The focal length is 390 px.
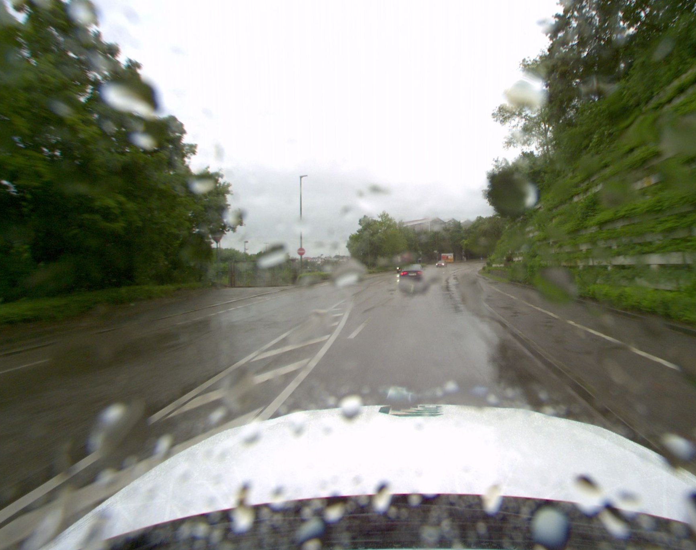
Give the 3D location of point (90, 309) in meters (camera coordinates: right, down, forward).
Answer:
(-6.42, 0.84, 11.10)

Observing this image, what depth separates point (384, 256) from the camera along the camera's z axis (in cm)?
6678

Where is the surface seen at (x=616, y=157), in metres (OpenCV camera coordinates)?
(9.34, -4.02, 12.05)

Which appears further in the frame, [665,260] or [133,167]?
[133,167]

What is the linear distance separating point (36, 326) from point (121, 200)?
11.0 ft

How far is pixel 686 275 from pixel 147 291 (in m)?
15.5

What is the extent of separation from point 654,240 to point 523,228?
22.4 meters

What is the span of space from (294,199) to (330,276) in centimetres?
754

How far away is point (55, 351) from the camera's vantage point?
7448 mm

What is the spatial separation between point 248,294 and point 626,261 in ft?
48.1

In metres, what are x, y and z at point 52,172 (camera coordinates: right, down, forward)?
(-6.04, -2.14, 9.06)

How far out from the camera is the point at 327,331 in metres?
8.44

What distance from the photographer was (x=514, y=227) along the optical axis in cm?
3166

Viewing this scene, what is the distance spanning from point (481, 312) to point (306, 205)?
21.9 m

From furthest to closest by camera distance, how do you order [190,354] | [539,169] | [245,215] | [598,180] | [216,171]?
[539,169], [245,215], [216,171], [598,180], [190,354]

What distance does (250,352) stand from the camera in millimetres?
6771

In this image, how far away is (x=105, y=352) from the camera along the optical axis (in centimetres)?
724

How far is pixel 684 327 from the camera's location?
5.90 meters

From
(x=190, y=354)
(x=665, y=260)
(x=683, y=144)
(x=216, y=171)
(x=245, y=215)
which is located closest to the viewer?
(x=190, y=354)

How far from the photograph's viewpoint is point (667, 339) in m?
5.56

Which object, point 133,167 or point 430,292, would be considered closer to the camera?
point 133,167

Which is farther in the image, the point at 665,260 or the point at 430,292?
the point at 430,292

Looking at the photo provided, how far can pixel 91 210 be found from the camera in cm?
1091
